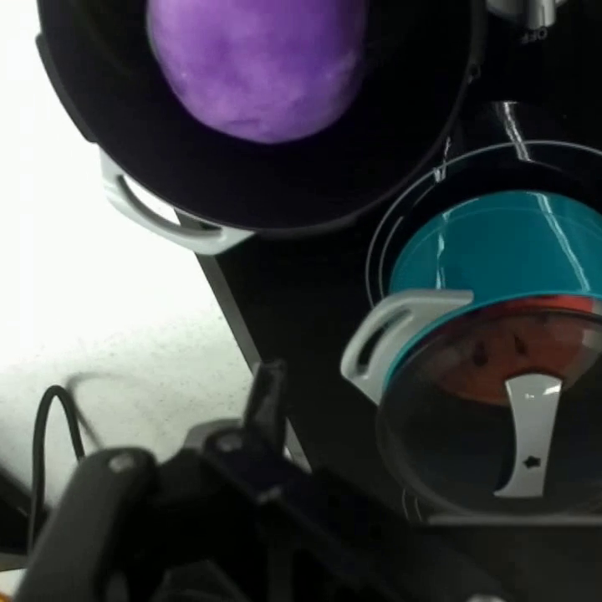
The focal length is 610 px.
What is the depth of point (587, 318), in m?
0.203
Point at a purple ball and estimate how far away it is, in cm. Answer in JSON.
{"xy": [258, 57], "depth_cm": 17.9}
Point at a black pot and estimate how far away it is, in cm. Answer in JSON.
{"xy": [292, 189], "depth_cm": 21.5}
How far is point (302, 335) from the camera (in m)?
0.336
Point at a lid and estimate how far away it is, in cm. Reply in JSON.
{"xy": [500, 446], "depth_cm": 23.1}
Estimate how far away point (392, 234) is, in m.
0.289
